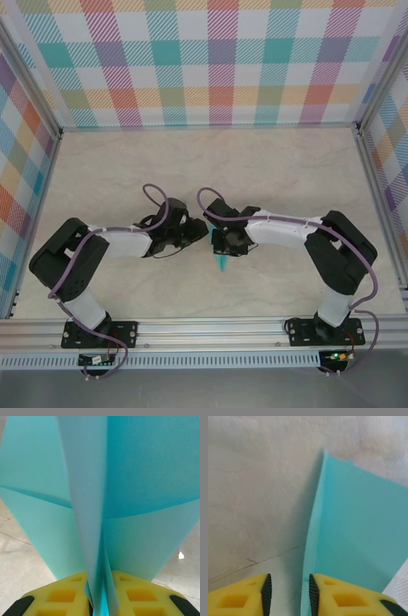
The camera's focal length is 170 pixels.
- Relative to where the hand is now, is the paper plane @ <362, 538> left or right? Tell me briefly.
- It's right for the paper plane @ <362, 538>.
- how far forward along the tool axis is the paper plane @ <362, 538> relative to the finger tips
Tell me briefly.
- Approx. 46mm.
